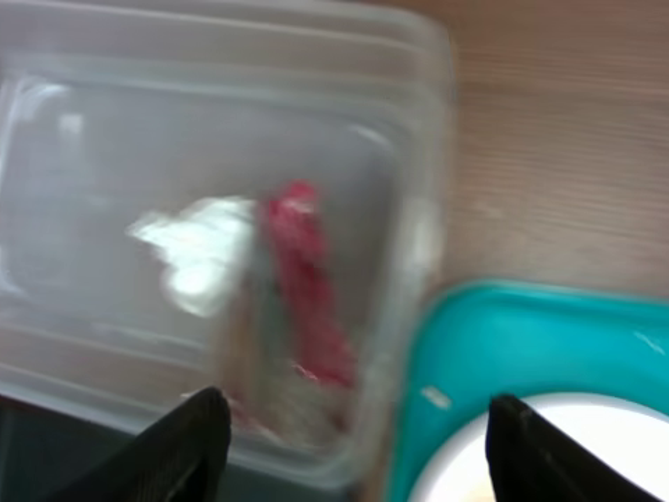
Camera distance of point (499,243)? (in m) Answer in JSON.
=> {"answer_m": 0.26}
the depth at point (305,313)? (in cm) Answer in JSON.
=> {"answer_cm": 28}
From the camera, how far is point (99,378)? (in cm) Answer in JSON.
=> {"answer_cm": 31}
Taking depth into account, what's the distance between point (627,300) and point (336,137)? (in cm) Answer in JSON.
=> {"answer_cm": 19}
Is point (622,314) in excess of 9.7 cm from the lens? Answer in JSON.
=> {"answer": true}
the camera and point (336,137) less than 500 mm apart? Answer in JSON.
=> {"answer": true}
